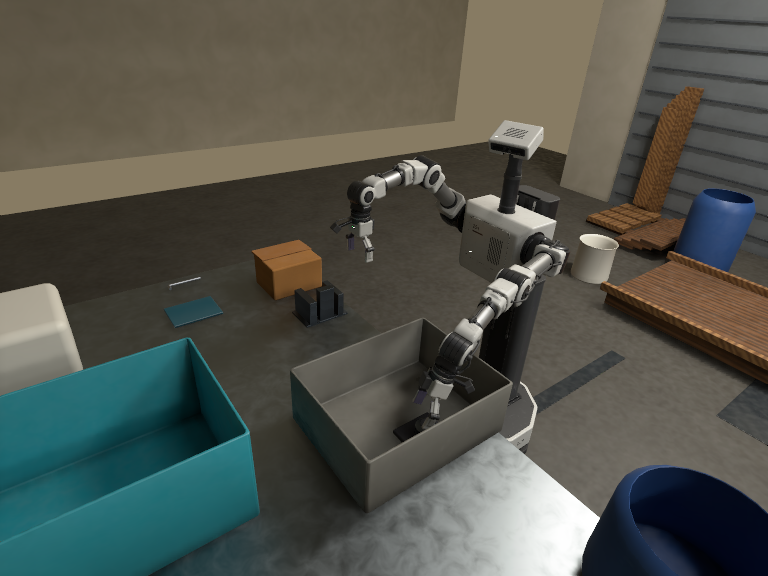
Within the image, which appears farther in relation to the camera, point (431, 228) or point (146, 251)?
point (431, 228)

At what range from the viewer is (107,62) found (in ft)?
18.953

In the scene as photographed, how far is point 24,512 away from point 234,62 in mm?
6690

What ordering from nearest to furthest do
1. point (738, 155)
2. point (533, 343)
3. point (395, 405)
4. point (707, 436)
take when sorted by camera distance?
point (395, 405)
point (707, 436)
point (533, 343)
point (738, 155)

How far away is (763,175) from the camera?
14.524 feet

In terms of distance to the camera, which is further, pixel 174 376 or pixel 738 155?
pixel 738 155

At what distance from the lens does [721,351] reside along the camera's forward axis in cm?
306.8

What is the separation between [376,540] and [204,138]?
6.793m

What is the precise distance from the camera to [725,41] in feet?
14.405

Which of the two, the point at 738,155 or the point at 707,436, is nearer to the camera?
the point at 707,436

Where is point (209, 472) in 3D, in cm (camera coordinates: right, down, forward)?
(-35.2, 37.2, 97.8)

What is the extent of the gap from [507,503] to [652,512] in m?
0.326

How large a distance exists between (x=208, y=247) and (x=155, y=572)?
350.0 centimetres

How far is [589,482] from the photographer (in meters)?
2.283

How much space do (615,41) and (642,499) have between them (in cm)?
547.1

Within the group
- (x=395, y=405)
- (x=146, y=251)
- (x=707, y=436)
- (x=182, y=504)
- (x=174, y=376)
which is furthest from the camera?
(x=146, y=251)

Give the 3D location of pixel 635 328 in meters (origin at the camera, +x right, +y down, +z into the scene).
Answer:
(1.782, 0.287, 3.436)

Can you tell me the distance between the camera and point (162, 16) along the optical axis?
19.367 feet

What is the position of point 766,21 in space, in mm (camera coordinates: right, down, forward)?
(3243, -2259, 4111)

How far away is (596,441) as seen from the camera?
2.505m

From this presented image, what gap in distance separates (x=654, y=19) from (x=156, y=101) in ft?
19.086

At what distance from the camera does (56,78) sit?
5559mm

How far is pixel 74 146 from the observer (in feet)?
19.506
